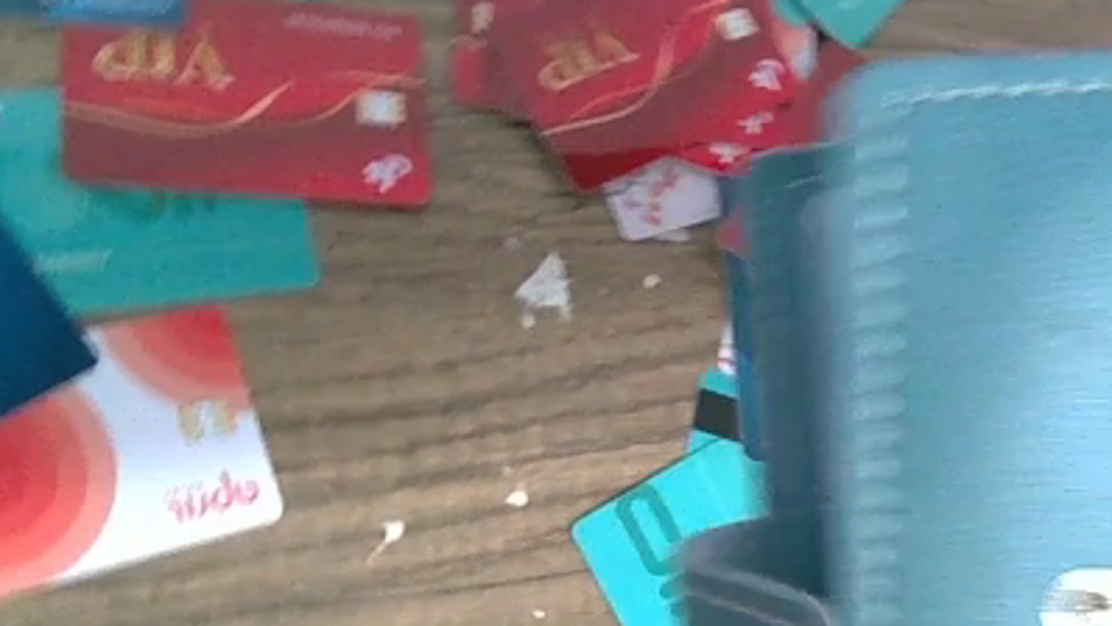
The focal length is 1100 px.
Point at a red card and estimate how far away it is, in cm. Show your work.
Position in the image: (266, 96)
Edge pixels: (62, 82), (427, 108)
Span in the image = √((427 − 62)² + (108 − 82)²) = 366 px
True span ≈ 8.6 cm
Depth = focal length × true span / span in the image = 1100 × 8.6 / 366 = 25.8 cm
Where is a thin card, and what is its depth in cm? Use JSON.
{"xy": [138, 462], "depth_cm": 25.1}
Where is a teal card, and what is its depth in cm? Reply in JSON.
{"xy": [113, 250], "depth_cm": 25.5}
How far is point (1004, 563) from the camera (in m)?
0.104
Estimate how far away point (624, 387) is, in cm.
30.3
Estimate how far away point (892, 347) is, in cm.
9.9
